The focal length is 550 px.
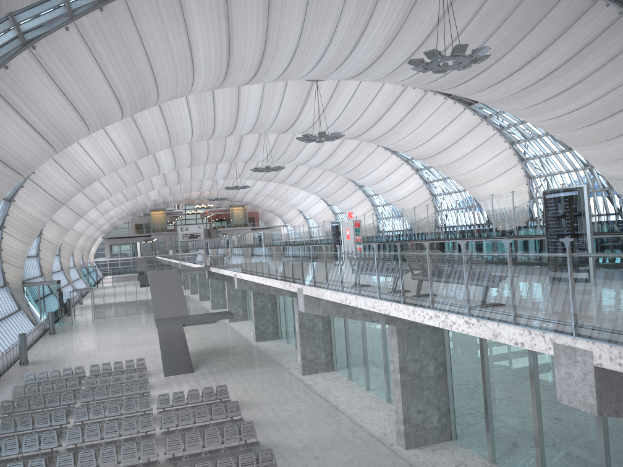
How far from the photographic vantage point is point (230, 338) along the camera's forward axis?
3620 centimetres

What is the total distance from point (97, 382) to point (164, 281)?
7072 mm

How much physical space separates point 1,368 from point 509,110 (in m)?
38.9

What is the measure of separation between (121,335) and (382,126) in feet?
98.6

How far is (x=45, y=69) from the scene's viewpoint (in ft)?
79.5

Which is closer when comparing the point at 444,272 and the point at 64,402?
the point at 444,272

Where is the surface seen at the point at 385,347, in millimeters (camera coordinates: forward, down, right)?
(20399, 4244, 2749)

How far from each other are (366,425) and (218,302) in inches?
1479

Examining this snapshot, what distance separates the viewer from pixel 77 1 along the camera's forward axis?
22337 millimetres

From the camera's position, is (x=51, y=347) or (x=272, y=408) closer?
(x=272, y=408)

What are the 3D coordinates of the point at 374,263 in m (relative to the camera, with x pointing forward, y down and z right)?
(10.47, 0.57, 1.21)

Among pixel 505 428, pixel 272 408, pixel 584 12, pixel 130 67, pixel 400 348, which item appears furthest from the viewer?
pixel 584 12

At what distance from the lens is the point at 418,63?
26.3m

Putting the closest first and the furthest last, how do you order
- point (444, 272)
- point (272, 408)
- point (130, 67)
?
point (444, 272) → point (272, 408) → point (130, 67)

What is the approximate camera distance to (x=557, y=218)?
416 inches

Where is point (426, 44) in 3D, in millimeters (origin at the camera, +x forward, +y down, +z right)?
(32825, -11351, 6872)

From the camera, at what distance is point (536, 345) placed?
640 centimetres

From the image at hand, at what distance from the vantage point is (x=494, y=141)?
53482 millimetres

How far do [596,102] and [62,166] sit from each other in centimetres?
3933

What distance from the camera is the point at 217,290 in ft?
177

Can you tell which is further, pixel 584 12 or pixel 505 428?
pixel 584 12

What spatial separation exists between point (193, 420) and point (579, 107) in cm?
3390

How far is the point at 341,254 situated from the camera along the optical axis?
39.7 ft
